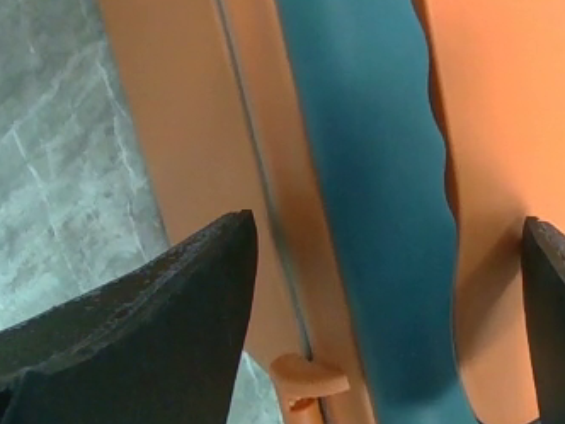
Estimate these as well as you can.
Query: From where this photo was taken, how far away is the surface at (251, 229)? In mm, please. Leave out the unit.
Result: 148
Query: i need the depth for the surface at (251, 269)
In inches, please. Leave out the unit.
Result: 5.8
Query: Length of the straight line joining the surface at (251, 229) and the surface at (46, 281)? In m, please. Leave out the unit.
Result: 0.135
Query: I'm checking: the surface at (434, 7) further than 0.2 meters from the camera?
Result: no
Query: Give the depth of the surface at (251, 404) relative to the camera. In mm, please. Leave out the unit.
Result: 312
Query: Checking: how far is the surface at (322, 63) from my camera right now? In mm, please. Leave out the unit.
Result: 118
